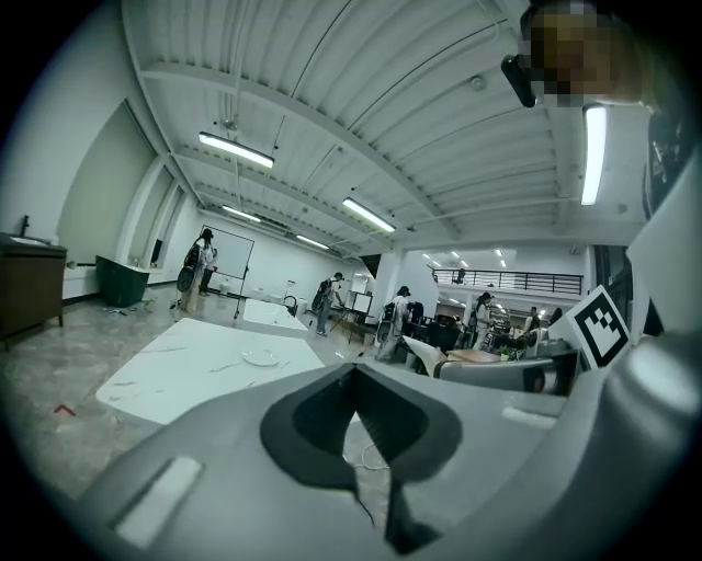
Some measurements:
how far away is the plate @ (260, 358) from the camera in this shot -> 2 ft
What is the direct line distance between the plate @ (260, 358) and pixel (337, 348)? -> 9 ft
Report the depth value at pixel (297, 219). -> 15 ft
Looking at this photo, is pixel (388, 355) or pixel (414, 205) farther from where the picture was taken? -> pixel (388, 355)
